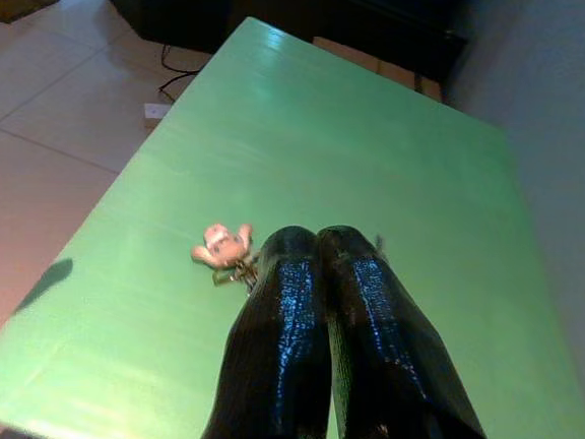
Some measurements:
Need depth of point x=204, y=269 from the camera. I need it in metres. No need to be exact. 0.31 m
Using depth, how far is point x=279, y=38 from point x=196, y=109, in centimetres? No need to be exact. 25 cm
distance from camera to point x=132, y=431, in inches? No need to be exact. 9 in
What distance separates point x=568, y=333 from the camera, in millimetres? 392 mm
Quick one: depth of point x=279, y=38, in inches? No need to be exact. 24 in
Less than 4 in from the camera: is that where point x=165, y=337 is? Nope
